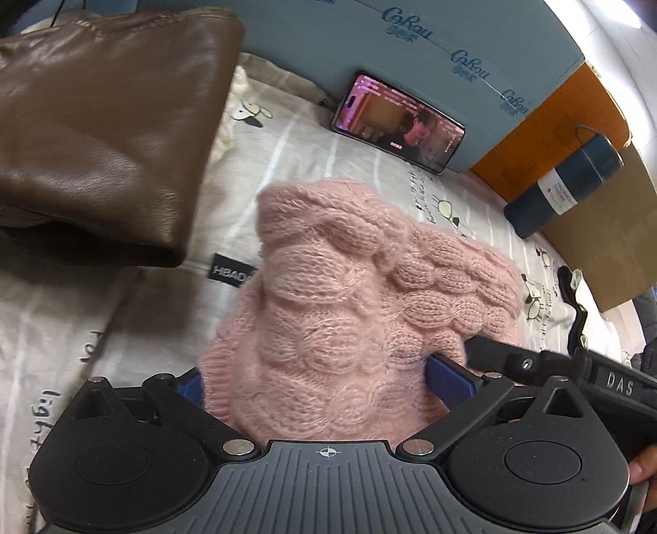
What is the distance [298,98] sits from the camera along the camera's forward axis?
0.273 meters

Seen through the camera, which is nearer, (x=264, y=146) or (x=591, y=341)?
(x=264, y=146)

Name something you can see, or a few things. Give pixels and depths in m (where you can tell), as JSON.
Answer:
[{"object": "blue foam board", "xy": [411, 54], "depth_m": 0.242}, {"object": "folded brown leather jacket", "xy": [95, 123], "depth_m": 0.090}, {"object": "grey striped bedsheet", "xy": [123, 329], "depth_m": 0.125}, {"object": "phone", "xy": [398, 123], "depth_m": 0.304}, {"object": "dark blue bottle", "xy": [567, 185], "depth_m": 0.330}, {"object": "folded pink cable-knit sweater", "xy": [349, 304]}]

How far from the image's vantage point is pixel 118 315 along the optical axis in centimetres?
12.5

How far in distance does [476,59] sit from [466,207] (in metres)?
0.189

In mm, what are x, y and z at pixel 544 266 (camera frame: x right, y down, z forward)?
(346, -26, 408)

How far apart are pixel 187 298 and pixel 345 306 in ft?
0.294

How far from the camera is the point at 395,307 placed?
13.0 centimetres

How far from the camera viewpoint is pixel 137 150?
9.8 centimetres

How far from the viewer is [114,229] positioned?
90 millimetres

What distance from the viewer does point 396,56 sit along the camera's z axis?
24.6 cm

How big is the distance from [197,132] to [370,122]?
0.752 feet

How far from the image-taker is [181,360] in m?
0.133

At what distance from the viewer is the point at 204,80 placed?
4.98 inches

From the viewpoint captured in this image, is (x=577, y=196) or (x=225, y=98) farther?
(x=577, y=196)

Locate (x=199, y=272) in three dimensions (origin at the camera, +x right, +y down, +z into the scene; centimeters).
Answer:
(-7.2, -0.5, 15.8)

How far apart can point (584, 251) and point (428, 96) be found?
19.52 inches

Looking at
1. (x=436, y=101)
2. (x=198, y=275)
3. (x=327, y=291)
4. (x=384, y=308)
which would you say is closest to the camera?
(x=327, y=291)
